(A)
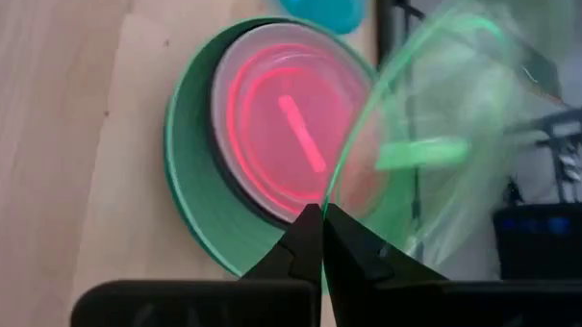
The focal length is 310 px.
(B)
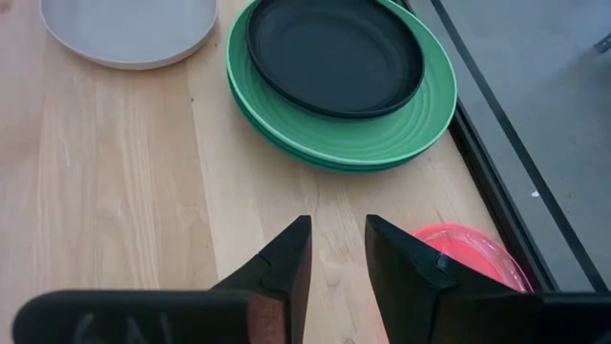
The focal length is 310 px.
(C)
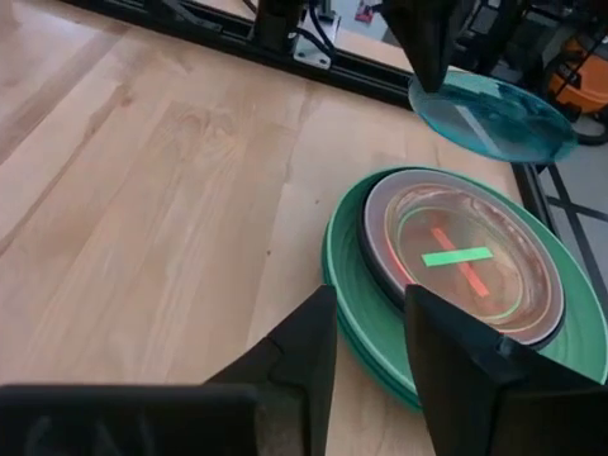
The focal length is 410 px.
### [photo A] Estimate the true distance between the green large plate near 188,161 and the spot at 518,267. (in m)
2.425 m.

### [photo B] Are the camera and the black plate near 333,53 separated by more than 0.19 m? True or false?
True.

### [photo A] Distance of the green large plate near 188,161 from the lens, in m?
0.221 m.

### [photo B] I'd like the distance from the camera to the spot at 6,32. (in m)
0.330 m.

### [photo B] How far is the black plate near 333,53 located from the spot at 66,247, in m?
0.320 m.

